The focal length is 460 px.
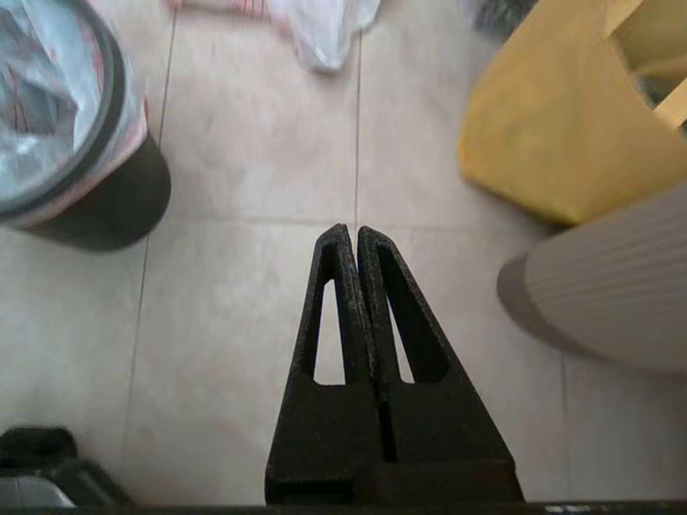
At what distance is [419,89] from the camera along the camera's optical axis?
71.7 centimetres

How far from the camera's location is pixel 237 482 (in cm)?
60.1

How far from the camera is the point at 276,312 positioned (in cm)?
65.0

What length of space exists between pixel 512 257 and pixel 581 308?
0.639 feet

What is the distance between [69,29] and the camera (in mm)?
423

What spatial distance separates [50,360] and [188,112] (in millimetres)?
403

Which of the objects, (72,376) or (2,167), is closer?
(2,167)

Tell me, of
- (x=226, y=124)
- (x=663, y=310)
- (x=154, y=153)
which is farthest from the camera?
(x=226, y=124)

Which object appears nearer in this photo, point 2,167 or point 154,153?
point 2,167

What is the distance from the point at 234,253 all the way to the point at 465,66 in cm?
45.9

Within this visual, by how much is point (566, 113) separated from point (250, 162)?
1.369 feet

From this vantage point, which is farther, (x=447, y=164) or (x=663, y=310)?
(x=447, y=164)

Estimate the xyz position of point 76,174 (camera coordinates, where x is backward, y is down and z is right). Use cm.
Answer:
(-39.9, -7.4, -23.9)

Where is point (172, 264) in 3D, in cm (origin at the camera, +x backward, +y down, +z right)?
(-64.7, 1.0, -24.5)

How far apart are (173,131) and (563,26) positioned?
1.709ft

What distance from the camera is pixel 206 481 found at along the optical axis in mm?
598

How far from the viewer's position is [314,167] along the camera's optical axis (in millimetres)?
689

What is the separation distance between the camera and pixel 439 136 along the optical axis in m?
0.711

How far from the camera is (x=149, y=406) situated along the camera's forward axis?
2.000 ft

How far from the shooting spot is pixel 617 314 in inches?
18.02

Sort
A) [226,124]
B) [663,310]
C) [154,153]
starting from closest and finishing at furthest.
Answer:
[663,310] → [154,153] → [226,124]

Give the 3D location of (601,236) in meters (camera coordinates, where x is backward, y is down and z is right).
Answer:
(-0.462, -0.021, 0.252)

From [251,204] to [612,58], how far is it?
46.4cm
